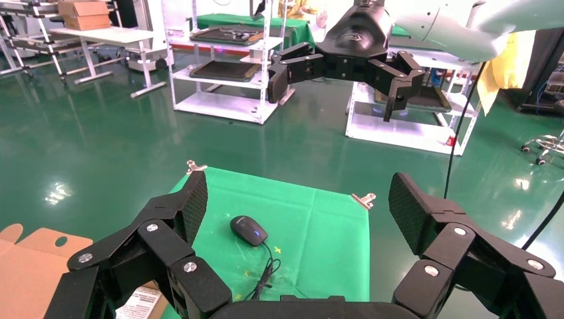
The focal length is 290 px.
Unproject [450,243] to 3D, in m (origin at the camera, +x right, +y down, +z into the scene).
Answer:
(0.058, 0.028, 0.099)

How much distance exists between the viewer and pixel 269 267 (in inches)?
25.86

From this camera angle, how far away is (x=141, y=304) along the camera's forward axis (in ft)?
1.85

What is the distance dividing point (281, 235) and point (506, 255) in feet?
2.20

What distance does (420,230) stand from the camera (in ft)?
0.41

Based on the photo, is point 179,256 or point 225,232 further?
point 225,232

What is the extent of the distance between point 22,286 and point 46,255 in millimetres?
71

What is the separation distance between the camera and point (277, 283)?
62.8 cm

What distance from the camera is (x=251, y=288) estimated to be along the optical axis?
24.19 inches

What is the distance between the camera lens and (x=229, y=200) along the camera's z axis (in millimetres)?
839

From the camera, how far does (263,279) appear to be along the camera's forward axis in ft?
2.07

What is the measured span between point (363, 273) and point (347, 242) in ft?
0.30

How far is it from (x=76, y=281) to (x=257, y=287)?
1.907ft

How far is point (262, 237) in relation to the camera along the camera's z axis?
711 mm

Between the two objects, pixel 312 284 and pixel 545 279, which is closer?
pixel 545 279

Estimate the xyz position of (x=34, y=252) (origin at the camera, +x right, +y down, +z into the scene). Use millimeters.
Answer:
(-539, 194, 624)

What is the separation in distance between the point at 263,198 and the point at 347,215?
247mm

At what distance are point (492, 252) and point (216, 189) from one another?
0.82m

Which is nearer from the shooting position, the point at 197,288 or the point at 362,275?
the point at 197,288

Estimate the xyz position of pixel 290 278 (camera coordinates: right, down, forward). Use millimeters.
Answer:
(18, 256, 639)

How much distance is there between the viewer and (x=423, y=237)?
4.88 inches
